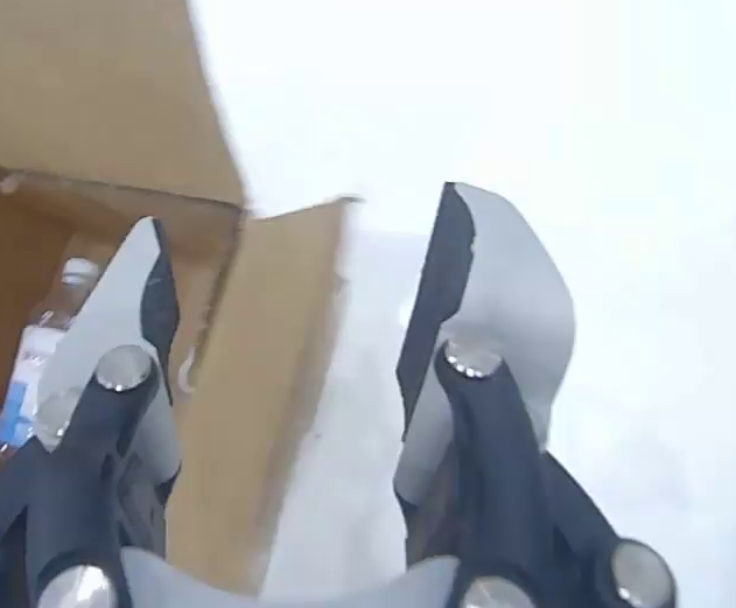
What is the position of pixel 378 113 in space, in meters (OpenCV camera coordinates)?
(0.006, -0.152, 0.441)

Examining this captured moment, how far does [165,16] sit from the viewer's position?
20.9 cm

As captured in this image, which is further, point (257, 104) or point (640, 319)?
point (257, 104)

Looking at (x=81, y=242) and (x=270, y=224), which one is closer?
(x=270, y=224)

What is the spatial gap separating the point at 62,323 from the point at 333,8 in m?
0.357

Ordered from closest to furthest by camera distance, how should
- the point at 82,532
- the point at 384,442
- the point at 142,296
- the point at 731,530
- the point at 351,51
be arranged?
the point at 82,532 < the point at 142,296 < the point at 731,530 < the point at 384,442 < the point at 351,51

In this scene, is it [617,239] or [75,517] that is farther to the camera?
[617,239]

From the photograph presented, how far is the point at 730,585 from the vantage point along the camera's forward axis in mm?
325

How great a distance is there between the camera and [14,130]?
31.2 cm

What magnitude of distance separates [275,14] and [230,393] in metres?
0.394

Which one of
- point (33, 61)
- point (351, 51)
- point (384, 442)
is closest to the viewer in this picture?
point (33, 61)

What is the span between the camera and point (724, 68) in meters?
0.367

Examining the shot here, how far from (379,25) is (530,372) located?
0.433 meters

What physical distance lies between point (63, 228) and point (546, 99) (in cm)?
43.8

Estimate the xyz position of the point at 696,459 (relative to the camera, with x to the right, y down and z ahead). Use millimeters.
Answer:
(183, 87, 341)

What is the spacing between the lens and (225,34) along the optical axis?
1.672 feet

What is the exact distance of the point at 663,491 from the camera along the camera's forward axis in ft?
1.125

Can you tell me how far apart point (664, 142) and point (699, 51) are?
0.070m

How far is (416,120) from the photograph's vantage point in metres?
0.430

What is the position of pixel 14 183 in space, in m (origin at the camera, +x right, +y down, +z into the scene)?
(-0.252, -0.082, 0.362)

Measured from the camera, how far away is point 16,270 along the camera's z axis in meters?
0.474

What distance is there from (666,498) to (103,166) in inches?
14.68

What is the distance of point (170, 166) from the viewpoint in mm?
277
